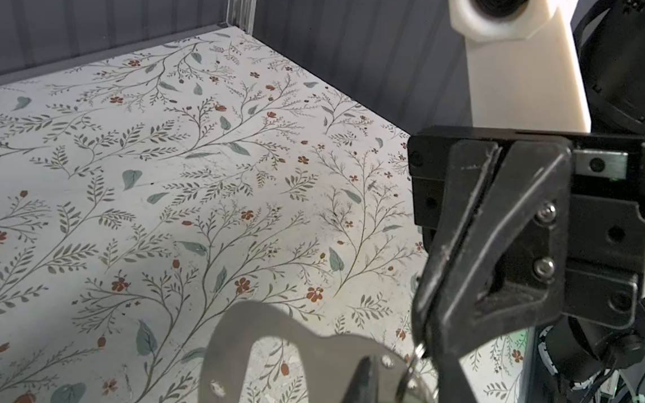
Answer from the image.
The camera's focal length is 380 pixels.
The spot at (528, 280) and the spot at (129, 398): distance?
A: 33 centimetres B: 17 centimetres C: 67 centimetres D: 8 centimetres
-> A
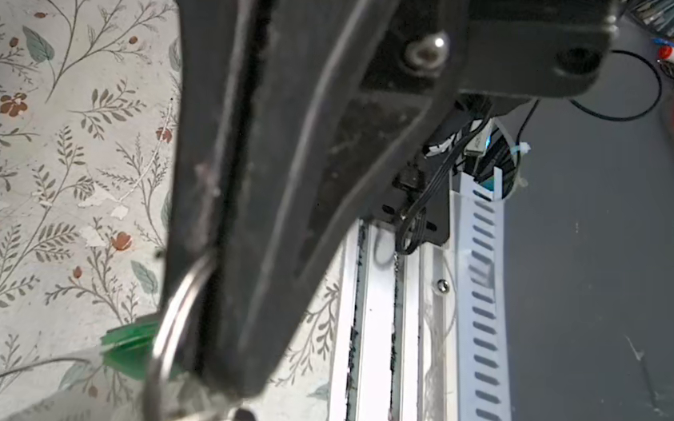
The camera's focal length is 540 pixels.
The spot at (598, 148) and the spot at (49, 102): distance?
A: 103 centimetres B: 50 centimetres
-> B
